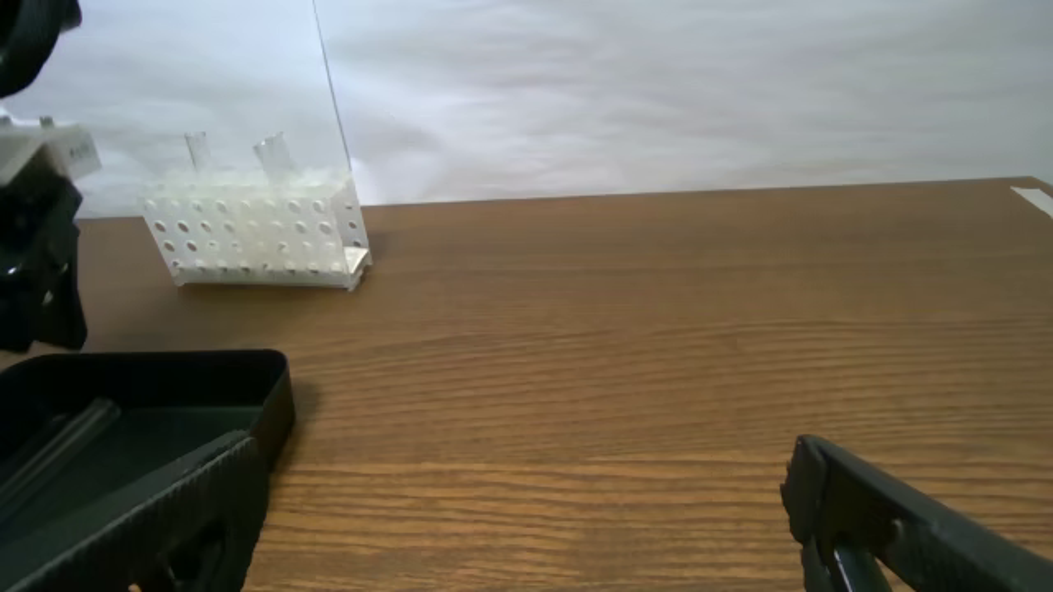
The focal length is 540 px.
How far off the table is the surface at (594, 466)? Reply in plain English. Its height is 0 mm.
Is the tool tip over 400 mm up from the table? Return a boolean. false
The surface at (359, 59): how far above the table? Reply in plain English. Its height is 158 mm.
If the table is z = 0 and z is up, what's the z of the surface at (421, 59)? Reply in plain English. Its height is 154 mm.
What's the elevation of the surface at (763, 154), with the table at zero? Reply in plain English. It's 40 mm up.
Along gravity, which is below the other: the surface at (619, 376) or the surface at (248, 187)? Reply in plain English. The surface at (619, 376) is lower.
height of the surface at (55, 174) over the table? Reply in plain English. It's 157 mm up.
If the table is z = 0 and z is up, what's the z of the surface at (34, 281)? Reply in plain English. It's 123 mm up.
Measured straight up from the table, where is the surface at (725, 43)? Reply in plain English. It's 156 mm up.
